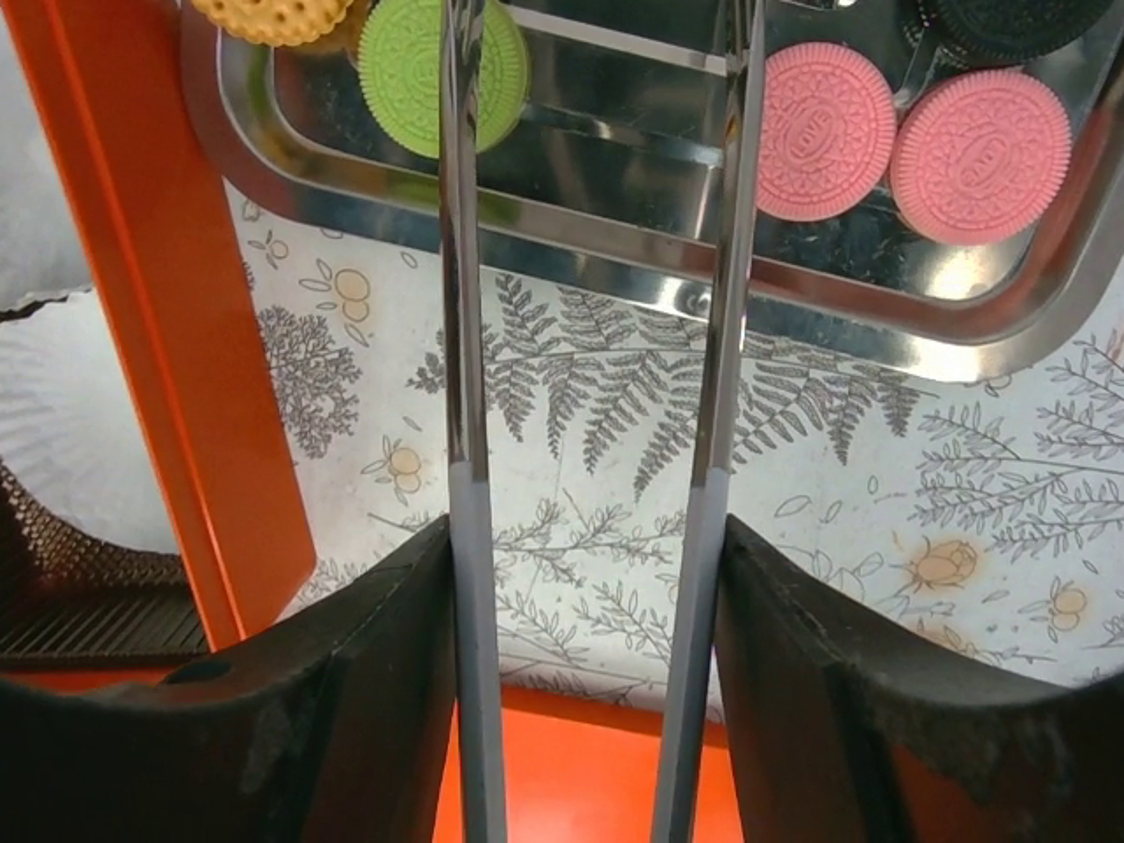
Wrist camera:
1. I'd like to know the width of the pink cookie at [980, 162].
4.4 cm
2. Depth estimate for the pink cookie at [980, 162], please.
19.9 cm
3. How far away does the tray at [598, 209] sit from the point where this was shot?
22.0 cm
